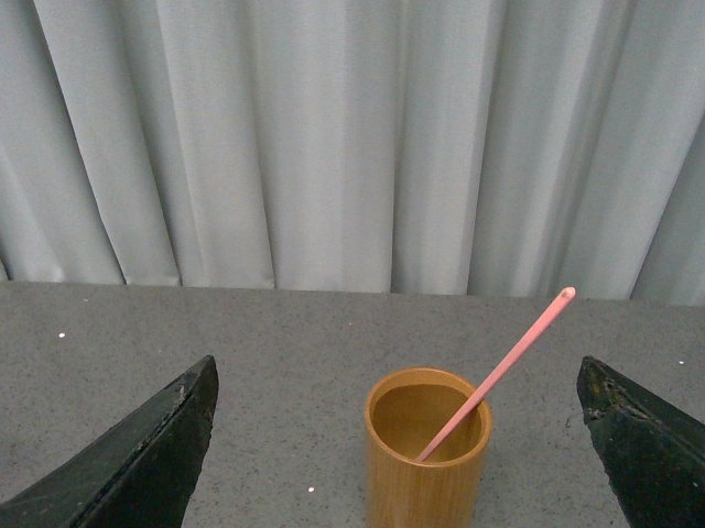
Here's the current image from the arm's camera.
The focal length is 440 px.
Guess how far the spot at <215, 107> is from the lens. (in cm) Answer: about 50.4cm
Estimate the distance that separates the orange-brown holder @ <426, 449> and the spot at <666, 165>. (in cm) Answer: about 48.6cm
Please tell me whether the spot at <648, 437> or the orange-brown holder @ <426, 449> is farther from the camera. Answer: the orange-brown holder @ <426, 449>
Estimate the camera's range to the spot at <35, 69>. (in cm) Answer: about 49.9cm
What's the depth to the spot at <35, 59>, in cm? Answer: about 49.5cm
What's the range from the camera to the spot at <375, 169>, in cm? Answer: about 54.8cm
